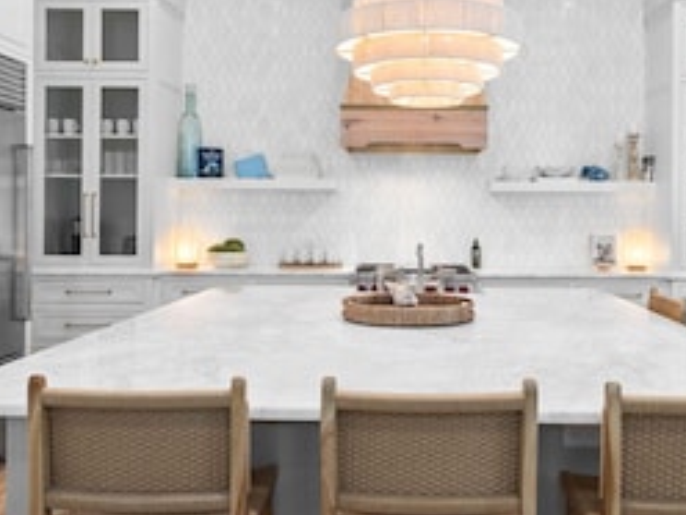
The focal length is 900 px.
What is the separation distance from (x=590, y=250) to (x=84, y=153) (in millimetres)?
3440

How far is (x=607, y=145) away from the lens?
616cm

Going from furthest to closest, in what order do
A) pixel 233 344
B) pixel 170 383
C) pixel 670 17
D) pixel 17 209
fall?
pixel 670 17 → pixel 17 209 → pixel 233 344 → pixel 170 383

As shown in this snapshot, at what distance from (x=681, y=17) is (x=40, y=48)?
408cm

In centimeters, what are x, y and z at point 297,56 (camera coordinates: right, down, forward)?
(-30, -140, 627)

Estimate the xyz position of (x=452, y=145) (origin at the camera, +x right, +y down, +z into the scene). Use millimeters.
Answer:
(717, -728, 5770)

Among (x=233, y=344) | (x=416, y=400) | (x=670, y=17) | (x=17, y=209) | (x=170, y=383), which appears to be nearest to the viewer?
(x=416, y=400)

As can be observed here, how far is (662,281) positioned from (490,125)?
158 centimetres

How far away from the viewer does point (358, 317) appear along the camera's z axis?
10.1 feet

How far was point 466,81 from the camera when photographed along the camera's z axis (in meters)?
3.04

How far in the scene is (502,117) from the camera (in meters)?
6.20

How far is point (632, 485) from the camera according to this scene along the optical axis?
1693mm

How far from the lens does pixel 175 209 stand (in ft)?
20.5

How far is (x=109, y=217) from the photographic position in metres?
5.97

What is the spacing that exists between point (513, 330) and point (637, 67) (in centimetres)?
389

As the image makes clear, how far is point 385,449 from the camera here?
170 centimetres

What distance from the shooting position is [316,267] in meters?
6.24

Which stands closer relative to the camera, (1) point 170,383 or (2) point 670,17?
(1) point 170,383

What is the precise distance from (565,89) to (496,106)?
1.63 ft

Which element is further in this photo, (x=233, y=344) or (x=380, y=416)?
(x=233, y=344)

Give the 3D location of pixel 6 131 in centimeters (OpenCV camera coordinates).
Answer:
(-157, -60, 439)

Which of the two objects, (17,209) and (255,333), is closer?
(255,333)

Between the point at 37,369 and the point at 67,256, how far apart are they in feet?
12.4
